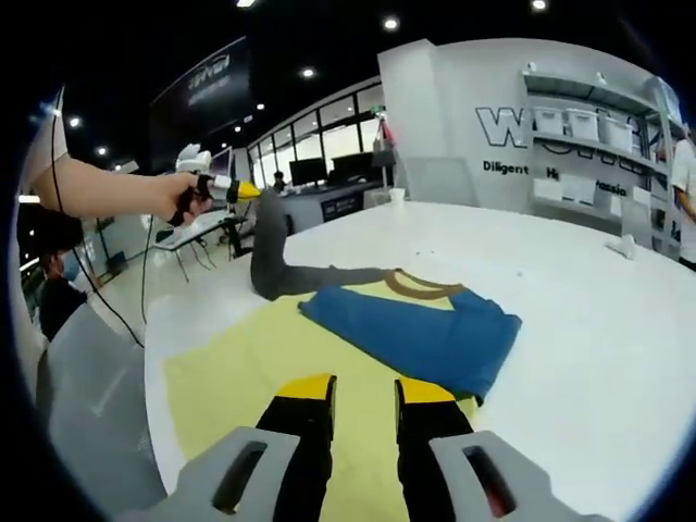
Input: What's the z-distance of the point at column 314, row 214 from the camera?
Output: Roughly 2.315 meters from the viewpoint.
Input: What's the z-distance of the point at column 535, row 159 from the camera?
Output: Roughly 1.645 meters from the viewpoint.
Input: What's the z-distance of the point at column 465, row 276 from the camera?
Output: Roughly 0.386 meters from the viewpoint.
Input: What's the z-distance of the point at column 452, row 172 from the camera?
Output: Roughly 1.185 meters from the viewpoint.
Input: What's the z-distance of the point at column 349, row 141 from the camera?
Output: Roughly 3.670 meters from the viewpoint.
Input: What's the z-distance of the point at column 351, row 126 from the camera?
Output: Roughly 3.492 meters from the viewpoint.
